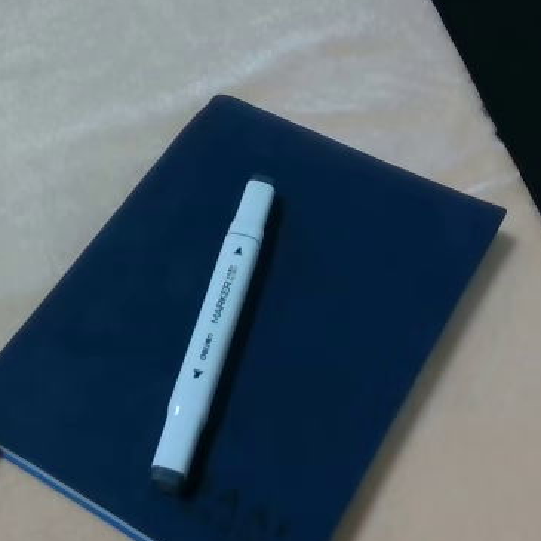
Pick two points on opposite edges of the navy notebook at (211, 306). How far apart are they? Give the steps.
Actual size ~ 15.0 cm
Opposite edges: (98, 234), (392, 421)
Size in the image = sqrt((392 - 98)**2 + (421 - 234)**2) = 348 px
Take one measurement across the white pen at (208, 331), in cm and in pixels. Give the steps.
Actual size ~ 1.5 cm
Opposite edges: (194, 327), (230, 339)
Size in the image = sqrt((230 - 194)**2 + (339 - 327)**2) = 38 px
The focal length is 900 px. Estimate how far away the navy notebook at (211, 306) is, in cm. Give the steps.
Depth = focal length * actual size / size in the image = 900 * 15.0 / 348 = 38.8 cm
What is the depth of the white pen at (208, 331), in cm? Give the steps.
Depth = focal length * actual size / size in the image = 900 * 1.5 / 38 = 35.5 cm
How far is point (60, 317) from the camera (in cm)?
38.1
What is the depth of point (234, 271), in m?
0.375
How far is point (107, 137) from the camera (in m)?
0.445
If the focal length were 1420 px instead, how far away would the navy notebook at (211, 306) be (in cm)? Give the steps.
Depth = focal length * actual size / size in the image = 1420 * 15.0 / 348 = 61.2 cm
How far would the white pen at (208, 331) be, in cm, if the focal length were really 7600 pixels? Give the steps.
Depth = focal length * actual size / size in the image = 7600 * 1.5 / 38 = 300.0 cm
